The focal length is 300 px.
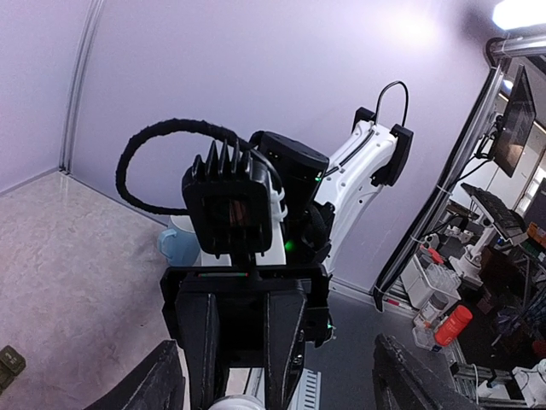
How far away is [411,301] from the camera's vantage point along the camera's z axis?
82.1 cm

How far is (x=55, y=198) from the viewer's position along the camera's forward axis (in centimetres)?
62.9

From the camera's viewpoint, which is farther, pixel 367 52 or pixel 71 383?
pixel 367 52

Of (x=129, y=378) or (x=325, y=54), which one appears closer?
(x=129, y=378)

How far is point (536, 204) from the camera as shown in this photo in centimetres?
292.2

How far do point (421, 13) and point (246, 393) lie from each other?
0.832 meters

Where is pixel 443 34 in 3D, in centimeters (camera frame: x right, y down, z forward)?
(38.7, -39.1, 53.7)

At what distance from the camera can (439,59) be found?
0.562 metres

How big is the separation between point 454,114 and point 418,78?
0.124m

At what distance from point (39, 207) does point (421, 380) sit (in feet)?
2.598

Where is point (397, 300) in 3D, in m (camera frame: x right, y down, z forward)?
(0.367, 0.282, 0.820)

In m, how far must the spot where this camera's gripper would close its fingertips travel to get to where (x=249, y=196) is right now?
0.061

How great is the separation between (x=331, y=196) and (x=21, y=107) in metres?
0.760

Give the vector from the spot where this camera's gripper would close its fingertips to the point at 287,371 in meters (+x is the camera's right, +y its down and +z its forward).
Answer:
(0.005, 0.023, 0.026)

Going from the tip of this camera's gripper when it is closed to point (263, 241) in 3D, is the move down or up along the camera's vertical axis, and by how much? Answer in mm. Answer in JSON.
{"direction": "up", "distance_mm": 34}

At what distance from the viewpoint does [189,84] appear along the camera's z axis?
2.211 ft

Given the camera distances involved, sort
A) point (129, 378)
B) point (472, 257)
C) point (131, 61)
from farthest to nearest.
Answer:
point (472, 257), point (131, 61), point (129, 378)

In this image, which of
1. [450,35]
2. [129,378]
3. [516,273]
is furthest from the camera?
[516,273]

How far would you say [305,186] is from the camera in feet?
0.750

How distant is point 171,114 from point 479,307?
374.1cm

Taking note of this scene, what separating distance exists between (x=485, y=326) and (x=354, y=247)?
2.986 metres

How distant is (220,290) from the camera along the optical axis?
0.505 ft

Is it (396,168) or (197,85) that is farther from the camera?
(197,85)

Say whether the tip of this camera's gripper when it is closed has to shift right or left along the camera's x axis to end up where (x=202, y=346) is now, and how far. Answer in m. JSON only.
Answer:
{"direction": "left", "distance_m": 0.035}

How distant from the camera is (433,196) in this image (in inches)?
26.45

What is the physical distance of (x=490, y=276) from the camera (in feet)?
10.259

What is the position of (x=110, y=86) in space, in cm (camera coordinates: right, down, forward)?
(-44.9, -32.6, 70.0)
